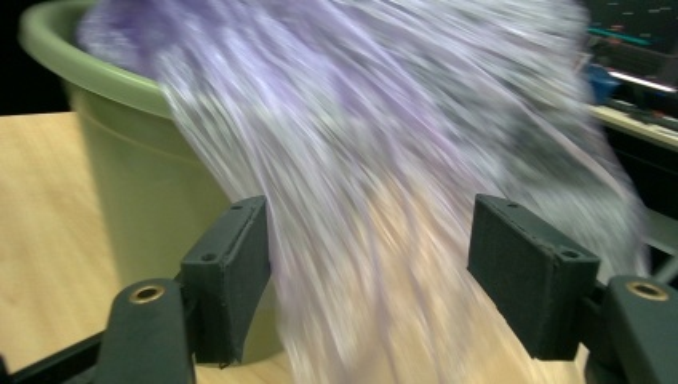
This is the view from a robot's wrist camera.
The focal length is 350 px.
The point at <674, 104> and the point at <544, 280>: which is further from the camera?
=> point at <674, 104>
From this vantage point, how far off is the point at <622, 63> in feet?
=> 4.8
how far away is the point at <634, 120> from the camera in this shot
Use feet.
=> 4.1
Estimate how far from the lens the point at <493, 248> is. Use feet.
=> 0.3
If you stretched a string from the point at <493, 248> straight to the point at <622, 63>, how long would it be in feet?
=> 6.1
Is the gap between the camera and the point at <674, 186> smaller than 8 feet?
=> Yes.
